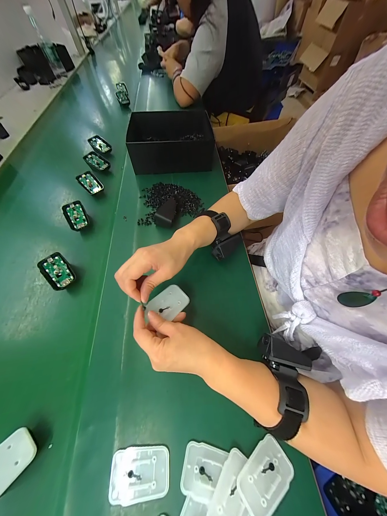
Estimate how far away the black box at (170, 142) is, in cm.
53.0
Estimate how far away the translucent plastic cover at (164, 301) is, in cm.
27.4
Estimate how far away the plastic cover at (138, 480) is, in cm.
20.5
